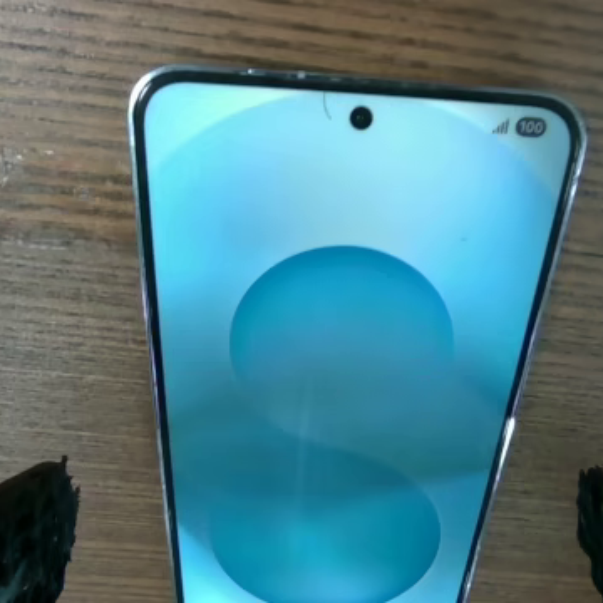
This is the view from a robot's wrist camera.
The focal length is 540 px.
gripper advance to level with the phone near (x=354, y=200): 0.7 inches
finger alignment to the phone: 0.1 inches right / 1.9 inches up
